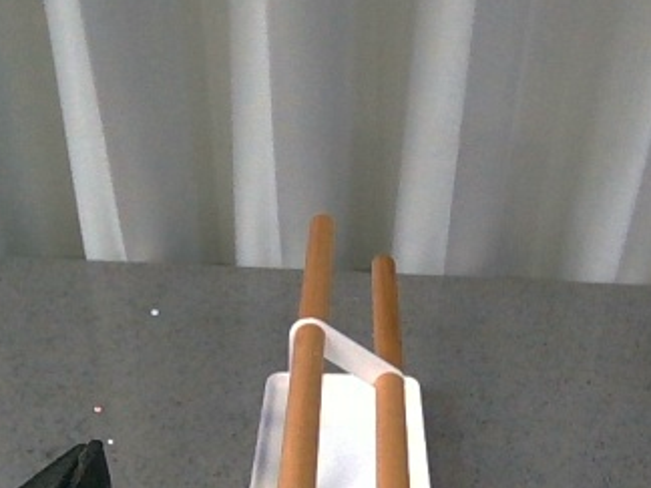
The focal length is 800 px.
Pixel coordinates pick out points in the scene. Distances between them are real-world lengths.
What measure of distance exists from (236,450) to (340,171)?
11.12 inches

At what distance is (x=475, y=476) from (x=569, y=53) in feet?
1.163

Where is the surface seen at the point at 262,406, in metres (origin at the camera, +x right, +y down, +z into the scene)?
(-0.043, 0.113, 0.549)

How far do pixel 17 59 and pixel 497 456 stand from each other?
19.71 inches

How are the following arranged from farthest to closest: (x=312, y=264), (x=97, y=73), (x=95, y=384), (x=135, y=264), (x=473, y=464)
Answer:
(x=135, y=264)
(x=97, y=73)
(x=95, y=384)
(x=473, y=464)
(x=312, y=264)

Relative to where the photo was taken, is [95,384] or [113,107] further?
[113,107]

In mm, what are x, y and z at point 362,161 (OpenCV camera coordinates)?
(33, -71, 708)

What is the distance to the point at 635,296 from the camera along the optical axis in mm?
702

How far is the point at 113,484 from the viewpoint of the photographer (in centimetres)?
47.8

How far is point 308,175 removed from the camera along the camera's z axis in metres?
0.689

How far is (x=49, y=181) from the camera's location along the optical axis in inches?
29.26

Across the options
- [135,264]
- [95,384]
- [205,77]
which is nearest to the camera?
[95,384]

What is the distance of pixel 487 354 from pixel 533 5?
27.0 cm

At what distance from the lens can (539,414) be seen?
0.547 m

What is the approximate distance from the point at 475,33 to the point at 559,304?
241mm

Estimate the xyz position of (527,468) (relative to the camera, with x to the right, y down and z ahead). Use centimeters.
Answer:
(12.9, 14.4, 49.7)

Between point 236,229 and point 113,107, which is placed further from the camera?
point 236,229

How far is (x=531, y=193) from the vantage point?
710 millimetres

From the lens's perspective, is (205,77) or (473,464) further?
(205,77)

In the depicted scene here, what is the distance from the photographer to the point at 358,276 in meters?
0.725

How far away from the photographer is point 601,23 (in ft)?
2.079

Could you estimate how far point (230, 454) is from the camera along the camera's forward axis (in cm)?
50.4

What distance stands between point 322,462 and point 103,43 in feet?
1.183
